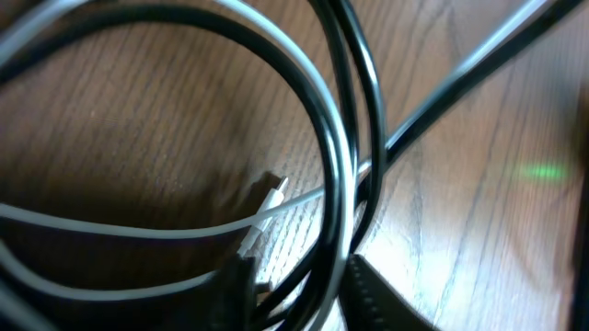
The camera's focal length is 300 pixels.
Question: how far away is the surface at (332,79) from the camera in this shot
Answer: Approximately 14.0 cm.

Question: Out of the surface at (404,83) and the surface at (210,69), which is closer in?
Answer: The surface at (210,69).

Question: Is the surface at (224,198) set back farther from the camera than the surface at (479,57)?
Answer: no

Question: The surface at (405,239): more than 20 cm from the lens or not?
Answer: no

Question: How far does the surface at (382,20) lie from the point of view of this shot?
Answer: It's 15.6 cm away.

